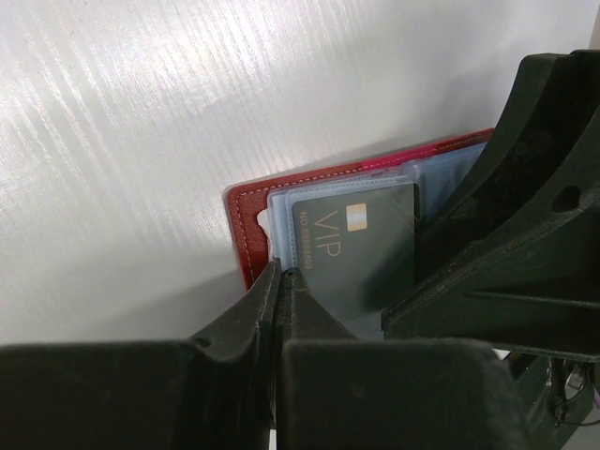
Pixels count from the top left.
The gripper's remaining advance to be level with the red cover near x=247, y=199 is 1.8 centimetres.
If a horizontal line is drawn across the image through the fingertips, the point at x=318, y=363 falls below it.
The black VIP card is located 3.3 centimetres from the end effector's fingertips.
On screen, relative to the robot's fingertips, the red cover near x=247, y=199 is higher.
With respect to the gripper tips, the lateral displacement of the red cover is 1.5 centimetres to the left.
